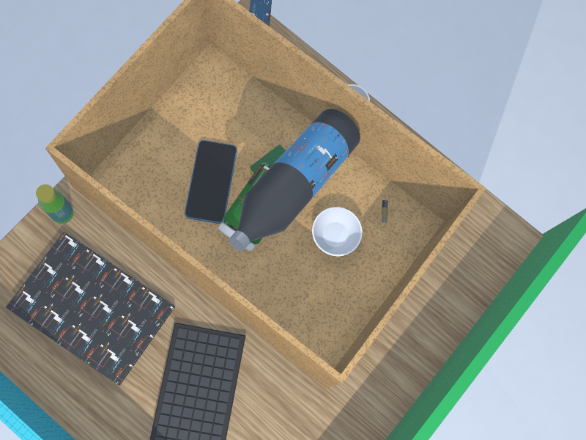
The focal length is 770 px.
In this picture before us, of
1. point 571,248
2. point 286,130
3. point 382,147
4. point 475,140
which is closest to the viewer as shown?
point 571,248

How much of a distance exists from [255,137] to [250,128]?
20 mm

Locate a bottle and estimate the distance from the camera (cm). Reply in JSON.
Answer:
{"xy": [54, 204], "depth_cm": 133.2}

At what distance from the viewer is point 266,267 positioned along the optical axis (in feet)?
4.719

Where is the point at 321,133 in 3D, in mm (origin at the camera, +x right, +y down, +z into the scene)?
(50, -149, 1326)

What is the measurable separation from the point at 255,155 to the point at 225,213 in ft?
0.425

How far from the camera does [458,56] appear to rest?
102.12 inches

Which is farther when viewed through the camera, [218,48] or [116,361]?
[218,48]

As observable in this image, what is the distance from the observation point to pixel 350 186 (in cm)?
148.9

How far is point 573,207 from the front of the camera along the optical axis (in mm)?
2492

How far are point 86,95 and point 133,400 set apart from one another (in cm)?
136.5

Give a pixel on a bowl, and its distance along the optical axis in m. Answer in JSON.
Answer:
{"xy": [337, 231], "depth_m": 1.461}

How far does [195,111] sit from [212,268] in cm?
31.2

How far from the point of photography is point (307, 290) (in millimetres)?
1433

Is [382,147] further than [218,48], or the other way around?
[218,48]

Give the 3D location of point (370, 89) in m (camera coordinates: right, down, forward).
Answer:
(0.254, -0.430, 2.542)

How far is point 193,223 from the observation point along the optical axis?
144.9 cm

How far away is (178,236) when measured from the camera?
1441 millimetres

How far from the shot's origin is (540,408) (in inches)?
91.54
